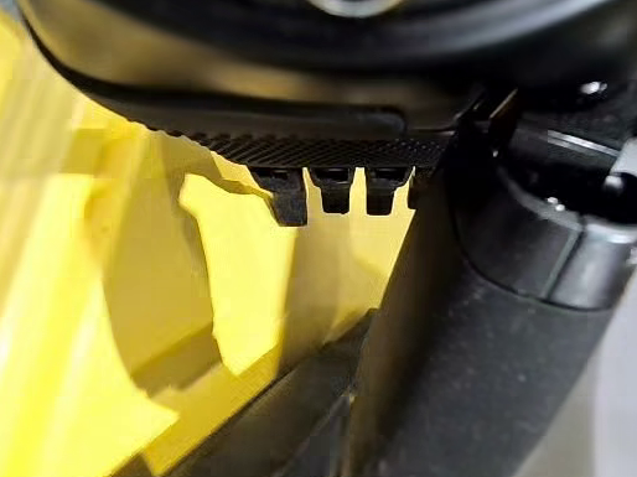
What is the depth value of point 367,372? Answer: 7.8cm.
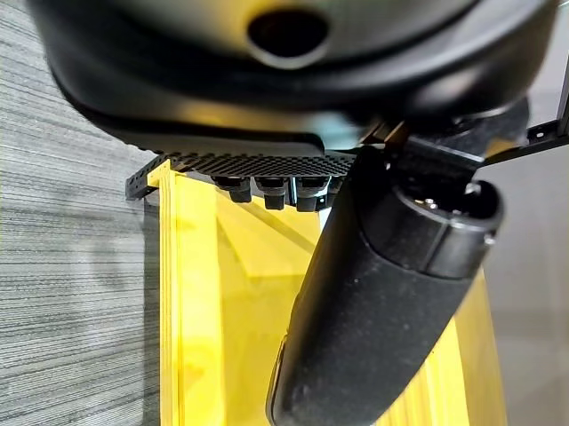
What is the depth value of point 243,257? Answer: 55.6cm.
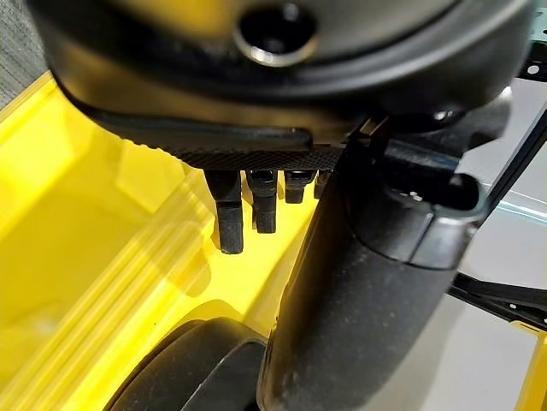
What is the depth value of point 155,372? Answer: 14.7cm.
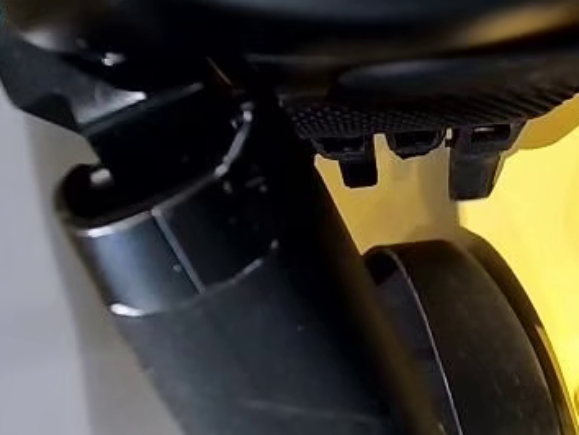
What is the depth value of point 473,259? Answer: 17.1cm.
